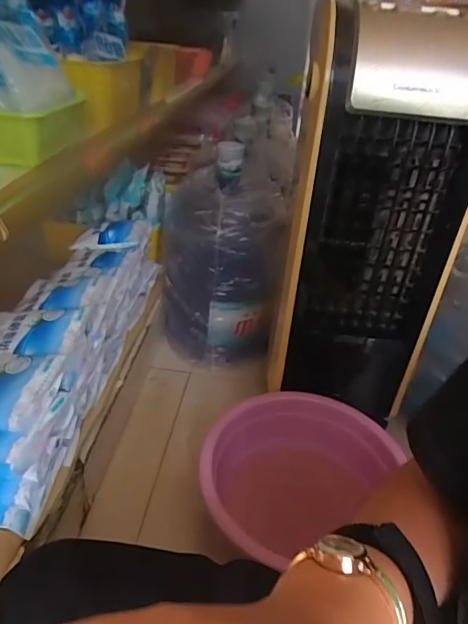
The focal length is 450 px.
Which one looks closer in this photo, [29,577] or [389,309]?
[29,577]

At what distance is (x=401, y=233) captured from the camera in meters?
0.73

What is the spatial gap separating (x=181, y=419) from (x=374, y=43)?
0.77m

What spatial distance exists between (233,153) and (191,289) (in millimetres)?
304

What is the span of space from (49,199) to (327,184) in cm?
40.6

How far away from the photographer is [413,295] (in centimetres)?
77.2

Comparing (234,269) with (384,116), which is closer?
(384,116)

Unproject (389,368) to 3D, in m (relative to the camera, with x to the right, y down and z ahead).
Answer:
(0.298, 0.108, 0.857)

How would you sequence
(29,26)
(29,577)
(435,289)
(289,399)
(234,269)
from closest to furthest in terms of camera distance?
(29,577) < (29,26) < (435,289) < (289,399) < (234,269)

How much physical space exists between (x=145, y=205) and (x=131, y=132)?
0.17 metres

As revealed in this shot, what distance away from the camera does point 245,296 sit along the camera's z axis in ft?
3.29

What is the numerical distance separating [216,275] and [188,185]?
23.8 centimetres

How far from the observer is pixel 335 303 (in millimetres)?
808

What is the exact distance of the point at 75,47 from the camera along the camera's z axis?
74.4cm

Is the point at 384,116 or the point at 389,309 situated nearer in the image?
the point at 384,116

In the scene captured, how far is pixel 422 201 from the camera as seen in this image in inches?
27.13

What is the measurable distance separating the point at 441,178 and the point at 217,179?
0.45 m

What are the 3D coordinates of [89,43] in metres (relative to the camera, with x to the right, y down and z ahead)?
(-0.244, -0.454, 0.755)

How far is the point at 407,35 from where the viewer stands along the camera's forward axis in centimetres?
63.2

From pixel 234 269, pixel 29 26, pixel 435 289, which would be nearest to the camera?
pixel 29 26

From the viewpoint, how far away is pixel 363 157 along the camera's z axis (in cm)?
66.6

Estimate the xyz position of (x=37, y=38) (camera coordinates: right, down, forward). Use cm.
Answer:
(-26.0, -36.1, 59.1)

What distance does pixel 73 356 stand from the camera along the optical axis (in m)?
0.62
